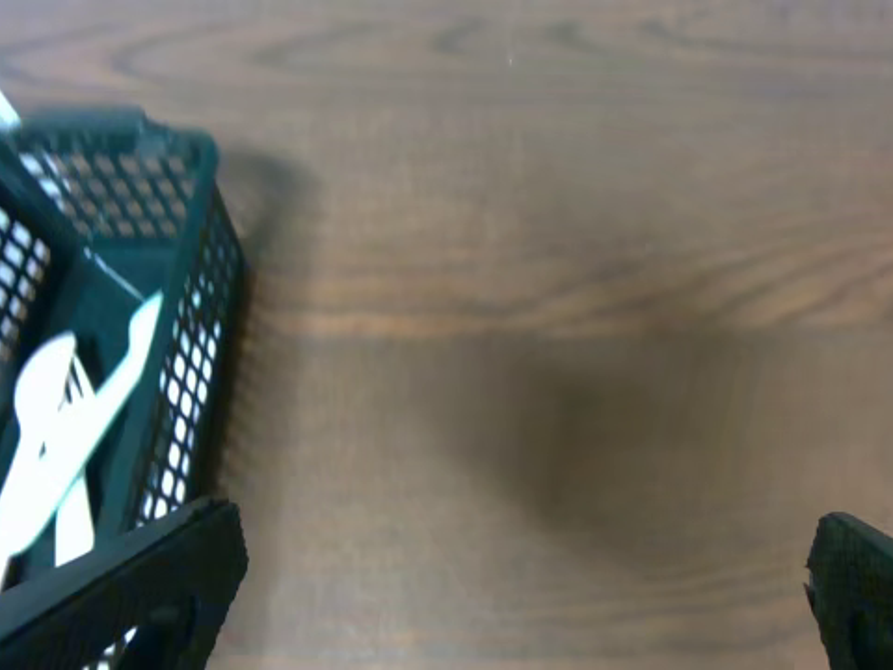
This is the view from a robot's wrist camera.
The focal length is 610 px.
Q: Left or right: which way must the jaws travel to line up with the black container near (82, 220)?
[1] left
[2] right
A: [1] left
Q: If I'm looking through this camera, how far away is the black container?
[1] 336 mm
[2] 745 mm
[3] 500 mm
A: [1] 336 mm
